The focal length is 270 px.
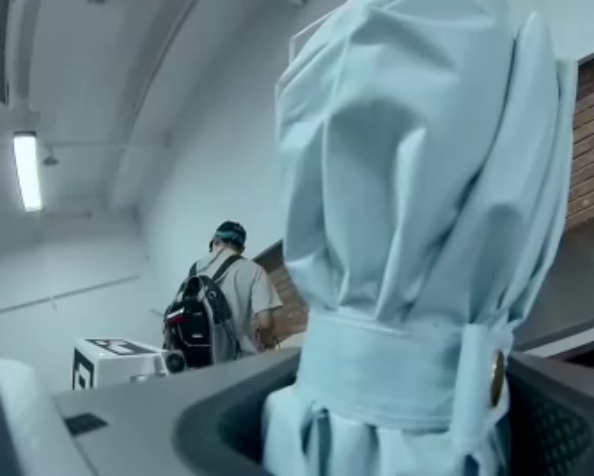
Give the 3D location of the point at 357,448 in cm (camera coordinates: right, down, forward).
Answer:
(1.3, 6.2, 6.8)

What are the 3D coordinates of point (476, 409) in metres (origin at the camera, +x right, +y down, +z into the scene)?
(0.045, 0.050, 0.057)

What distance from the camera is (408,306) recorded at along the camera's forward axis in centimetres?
7.4

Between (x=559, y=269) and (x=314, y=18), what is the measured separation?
1905 millimetres

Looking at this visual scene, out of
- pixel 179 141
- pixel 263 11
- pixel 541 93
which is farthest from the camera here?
pixel 179 141

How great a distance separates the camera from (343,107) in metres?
0.078

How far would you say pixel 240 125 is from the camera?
203.7 centimetres

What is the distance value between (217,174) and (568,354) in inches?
97.07

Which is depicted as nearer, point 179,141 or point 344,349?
point 344,349

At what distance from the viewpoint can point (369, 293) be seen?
0.263ft

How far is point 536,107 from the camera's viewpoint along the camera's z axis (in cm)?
5.7

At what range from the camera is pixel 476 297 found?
0.226 feet

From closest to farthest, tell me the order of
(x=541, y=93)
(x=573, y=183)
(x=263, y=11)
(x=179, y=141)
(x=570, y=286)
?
(x=541, y=93) → (x=570, y=286) → (x=573, y=183) → (x=263, y=11) → (x=179, y=141)

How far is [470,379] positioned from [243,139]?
215.6 cm

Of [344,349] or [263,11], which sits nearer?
[344,349]

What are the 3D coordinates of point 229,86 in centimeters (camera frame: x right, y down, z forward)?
(-61.2, -119.6, 209.6)

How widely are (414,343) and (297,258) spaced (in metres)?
0.049

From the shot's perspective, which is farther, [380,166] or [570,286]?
[570,286]

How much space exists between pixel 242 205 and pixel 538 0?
224.2 cm

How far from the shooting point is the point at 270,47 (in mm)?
1731

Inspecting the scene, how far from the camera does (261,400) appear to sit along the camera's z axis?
0.087m

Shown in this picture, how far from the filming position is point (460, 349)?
0.066 metres

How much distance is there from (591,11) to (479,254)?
149.7 centimetres
